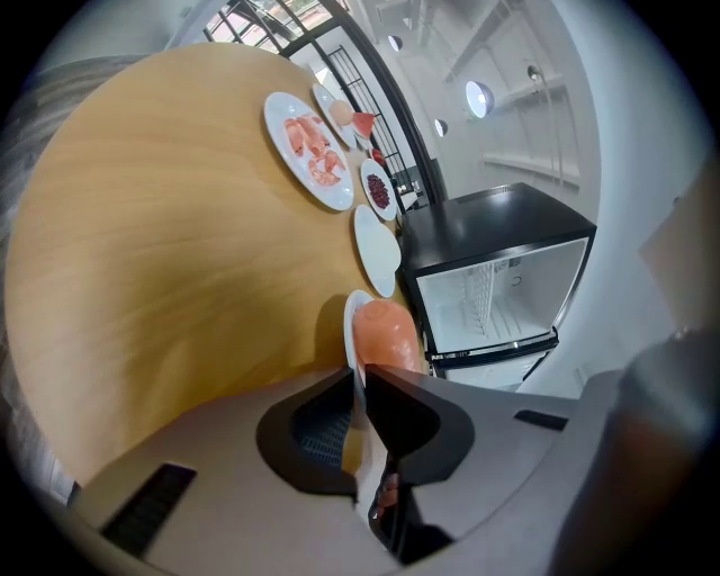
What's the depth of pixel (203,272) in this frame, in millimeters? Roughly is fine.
The camera is 63 mm from pixel (203,272).
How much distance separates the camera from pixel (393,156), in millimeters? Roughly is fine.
About 4623 mm from the camera.
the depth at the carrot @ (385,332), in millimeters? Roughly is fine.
That's 119 mm.
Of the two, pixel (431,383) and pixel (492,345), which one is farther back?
It's pixel (492,345).
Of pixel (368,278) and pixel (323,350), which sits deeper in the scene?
It would be pixel (368,278).
